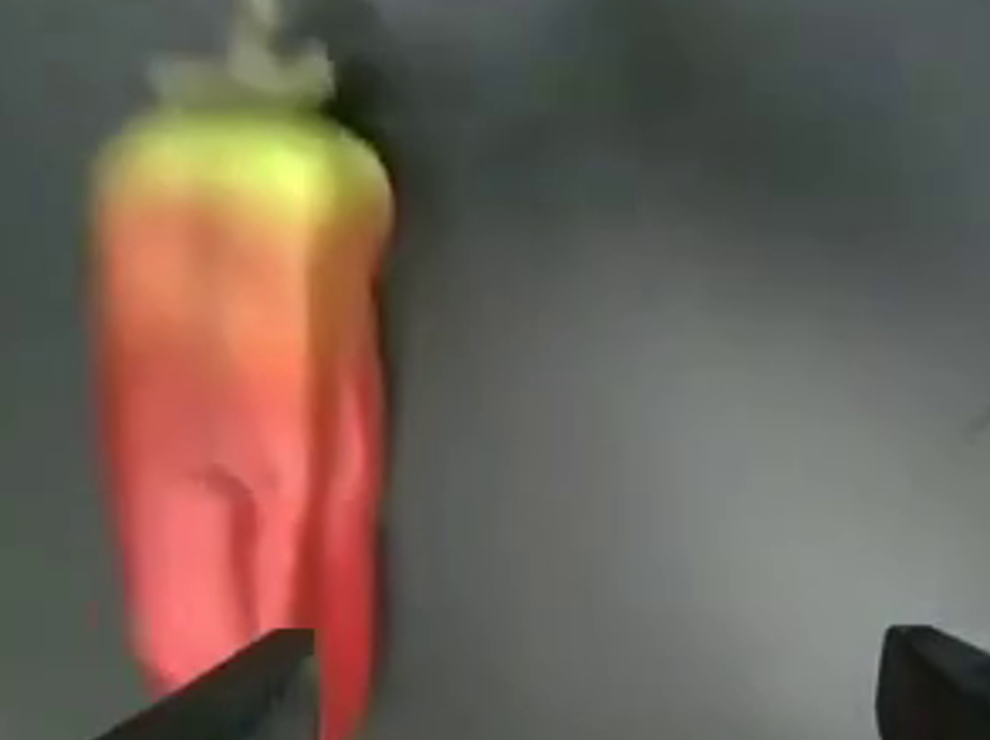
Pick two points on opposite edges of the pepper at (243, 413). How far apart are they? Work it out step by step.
Physical size ≈ 4.0 cm
Edge pixels: (103, 413), (380, 413)
Size in the image = 380 - 103 = 277 px
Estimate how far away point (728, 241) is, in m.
0.176
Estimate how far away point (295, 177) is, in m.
0.142
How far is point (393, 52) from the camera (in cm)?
16.8
